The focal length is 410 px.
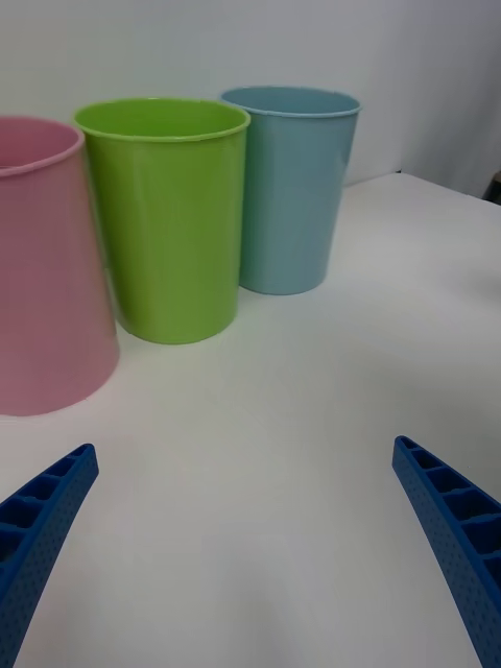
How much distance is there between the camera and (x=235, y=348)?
18.39 inches

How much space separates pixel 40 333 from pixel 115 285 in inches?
4.99

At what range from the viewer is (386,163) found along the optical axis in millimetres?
925

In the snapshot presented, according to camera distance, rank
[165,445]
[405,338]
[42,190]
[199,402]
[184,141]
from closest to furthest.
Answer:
[42,190], [184,141], [165,445], [199,402], [405,338]

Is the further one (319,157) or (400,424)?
(319,157)

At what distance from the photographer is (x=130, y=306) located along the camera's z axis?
0.445 metres

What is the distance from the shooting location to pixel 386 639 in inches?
10.01

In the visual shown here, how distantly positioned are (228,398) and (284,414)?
58mm

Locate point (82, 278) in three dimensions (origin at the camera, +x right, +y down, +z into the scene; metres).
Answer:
(-0.139, -0.049, 0.342)

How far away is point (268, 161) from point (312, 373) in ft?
0.758

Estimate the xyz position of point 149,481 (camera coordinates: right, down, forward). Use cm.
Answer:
(-8.1, 11.8, 33.2)

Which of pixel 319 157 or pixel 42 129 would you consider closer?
pixel 42 129

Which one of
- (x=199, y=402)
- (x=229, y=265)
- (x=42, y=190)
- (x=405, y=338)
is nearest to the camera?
(x=42, y=190)

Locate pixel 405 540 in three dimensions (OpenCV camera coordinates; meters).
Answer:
(0.116, 0.152, 0.302)

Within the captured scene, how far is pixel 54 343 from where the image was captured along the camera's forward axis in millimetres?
346

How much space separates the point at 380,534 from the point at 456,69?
40.63 inches

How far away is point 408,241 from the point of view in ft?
2.256

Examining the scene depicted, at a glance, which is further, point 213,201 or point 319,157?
point 319,157

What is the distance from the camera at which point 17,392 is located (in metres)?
0.361

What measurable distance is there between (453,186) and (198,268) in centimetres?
108.7

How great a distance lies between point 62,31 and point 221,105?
0.622ft

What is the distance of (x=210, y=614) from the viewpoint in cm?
26.0

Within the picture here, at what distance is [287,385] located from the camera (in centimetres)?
42.3
